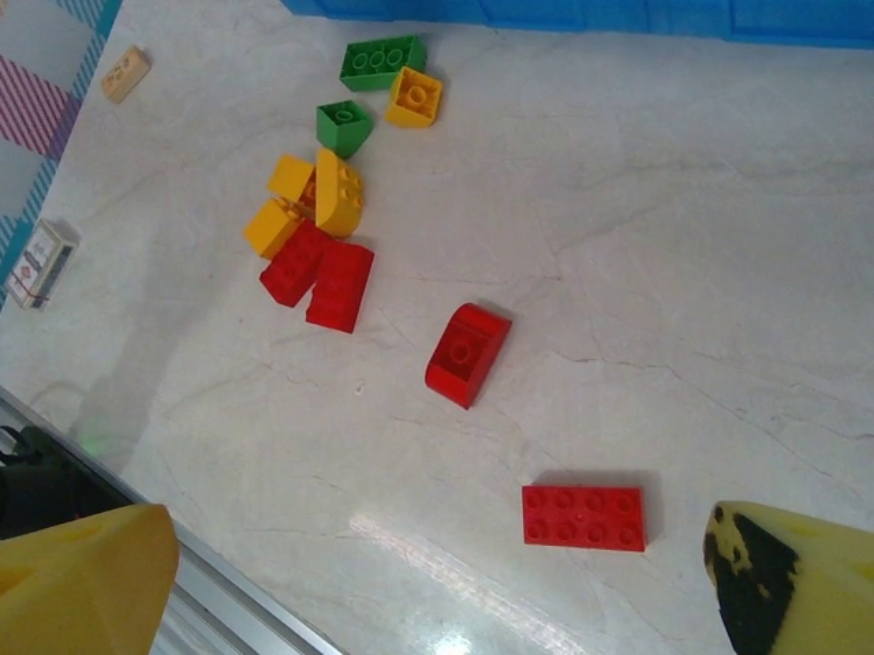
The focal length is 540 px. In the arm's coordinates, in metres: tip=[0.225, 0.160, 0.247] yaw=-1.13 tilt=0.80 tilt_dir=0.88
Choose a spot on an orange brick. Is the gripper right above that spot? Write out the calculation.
Orange brick: pixel (413, 96)
Where the gripper would land: (604, 486)
Offset right in the image ~ -0.111 m
Offset up in the image ~ 0.280 m
Image right, in the arm's axes = (cos(yaw), sin(yaw)) = (cos(-1.13), sin(-1.13)) = (0.427, -0.904)
Image up, in the arm's axes = (-sin(yaw), cos(yaw)) = (0.904, 0.427)
Move = offset right * image right + offset up * image up = -0.111 * (0.427, -0.904) + 0.280 * (0.904, 0.427) = (0.206, 0.220) m
New position = tip + move = (0.225, 0.160) + (0.206, 0.220) = (0.431, 0.380) m
Length of the move = sqrt(0.206**2 + 0.220**2) = 0.301 m
Lined up (within 0.02 m)? 0.301 >= 0.02, so no
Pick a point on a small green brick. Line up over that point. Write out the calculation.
Small green brick: pixel (343, 126)
Where the gripper would land: (604, 486)
Offset right in the image ~ -0.165 m
Offset up in the image ~ 0.264 m
Image right, in the arm's axes = (cos(yaw), sin(yaw)) = (cos(-1.13), sin(-1.13)) = (0.427, -0.904)
Image up, in the arm's axes = (-sin(yaw), cos(yaw)) = (0.904, 0.427)
Move = offset right * image right + offset up * image up = -0.165 * (0.427, -0.904) + 0.264 * (0.904, 0.427) = (0.168, 0.262) m
New position = tip + move = (0.225, 0.160) + (0.168, 0.262) = (0.393, 0.422) m
Length of the move = sqrt(0.168**2 + 0.262**2) = 0.311 m
Already lined up (within 0.02 m)? 0.311 >= 0.02, so no
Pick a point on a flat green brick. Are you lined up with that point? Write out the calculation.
Flat green brick: pixel (380, 62)
Where the gripper would land: (604, 486)
Offset right in the image ~ -0.140 m
Offset up in the image ~ 0.320 m
Image right, in the arm's axes = (cos(yaw), sin(yaw)) = (cos(-1.13), sin(-1.13)) = (0.427, -0.904)
Image up, in the arm's axes = (-sin(yaw), cos(yaw)) = (0.904, 0.427)
Move = offset right * image right + offset up * image up = -0.140 * (0.427, -0.904) + 0.320 * (0.904, 0.427) = (0.230, 0.263) m
New position = tip + move = (0.225, 0.160) + (0.230, 0.263) = (0.455, 0.423) m
Length of the move = sqrt(0.230**2 + 0.263**2) = 0.349 m
Lined up (within 0.02 m)? 0.349 >= 0.02, so no
